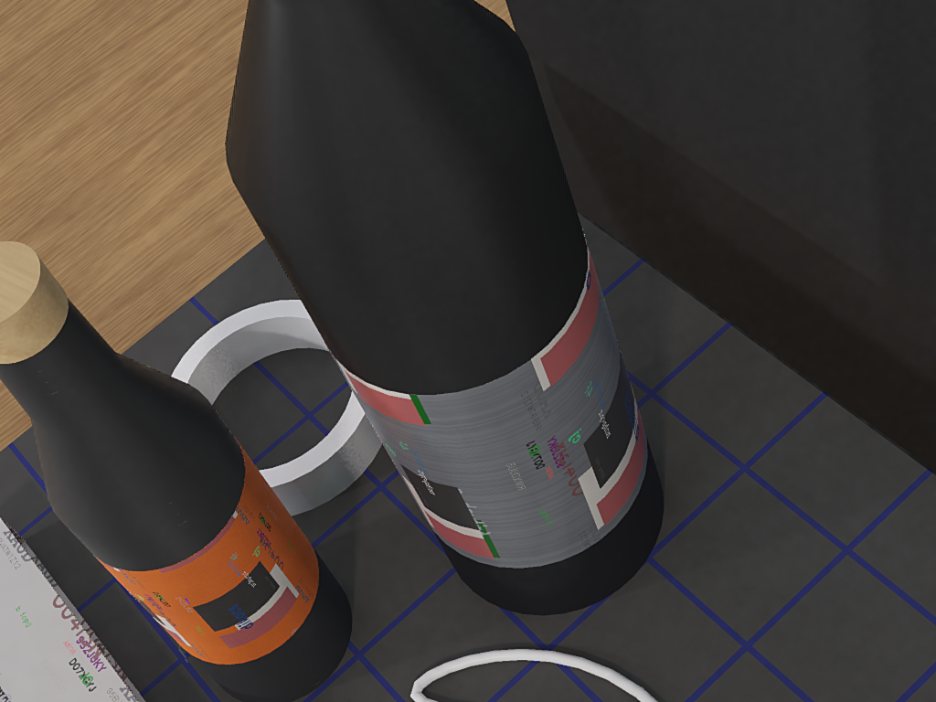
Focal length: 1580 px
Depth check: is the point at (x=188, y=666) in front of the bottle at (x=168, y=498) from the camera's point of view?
No
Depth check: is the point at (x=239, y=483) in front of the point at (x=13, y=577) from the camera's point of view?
Yes
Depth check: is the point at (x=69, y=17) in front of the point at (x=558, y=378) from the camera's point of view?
No
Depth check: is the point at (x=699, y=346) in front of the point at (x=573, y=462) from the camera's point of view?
No
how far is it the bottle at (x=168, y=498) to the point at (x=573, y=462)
131 millimeters
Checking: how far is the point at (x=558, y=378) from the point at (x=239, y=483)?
112 millimeters
